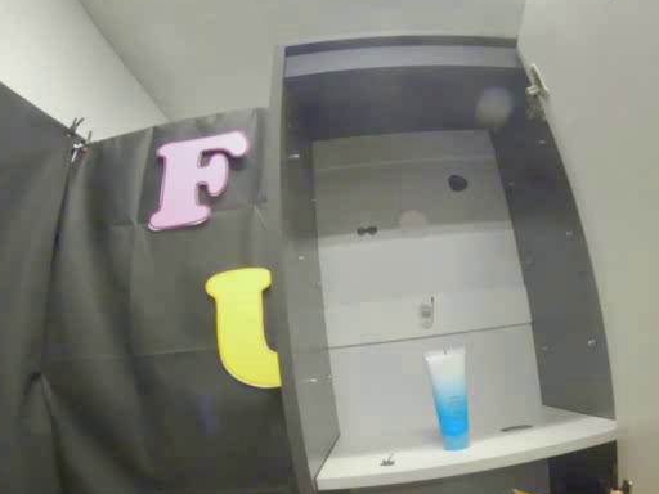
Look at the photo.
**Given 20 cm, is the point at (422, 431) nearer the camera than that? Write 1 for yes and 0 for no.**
0

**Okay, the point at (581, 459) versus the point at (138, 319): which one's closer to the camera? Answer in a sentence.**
It looks like the point at (581, 459) is nearer.

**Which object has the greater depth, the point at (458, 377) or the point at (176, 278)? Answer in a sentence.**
The point at (176, 278) is deeper.

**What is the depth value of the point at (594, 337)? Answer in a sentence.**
It's 45.5 cm away.

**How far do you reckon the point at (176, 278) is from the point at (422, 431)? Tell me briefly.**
roughly 78.2 cm

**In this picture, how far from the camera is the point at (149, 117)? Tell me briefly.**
258.5 cm, roughly.

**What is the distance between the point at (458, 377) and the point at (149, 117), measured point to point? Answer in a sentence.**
I'd say 284.4 cm.

